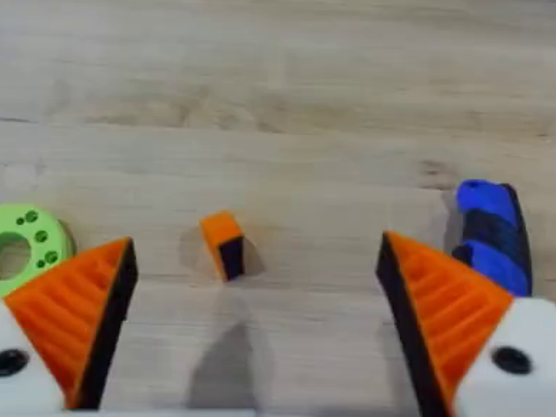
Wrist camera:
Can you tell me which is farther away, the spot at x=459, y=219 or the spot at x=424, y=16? The spot at x=424, y=16
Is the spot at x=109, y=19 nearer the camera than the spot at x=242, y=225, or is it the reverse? The spot at x=242, y=225
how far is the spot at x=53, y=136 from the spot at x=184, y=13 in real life 17.3 cm
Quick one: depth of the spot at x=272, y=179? 44.2 cm
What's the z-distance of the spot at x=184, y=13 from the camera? 50.4 cm
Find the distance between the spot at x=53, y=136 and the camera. 44.8 cm
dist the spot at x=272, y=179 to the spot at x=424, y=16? 22.8 cm
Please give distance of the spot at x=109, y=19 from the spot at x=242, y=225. 24.9 cm
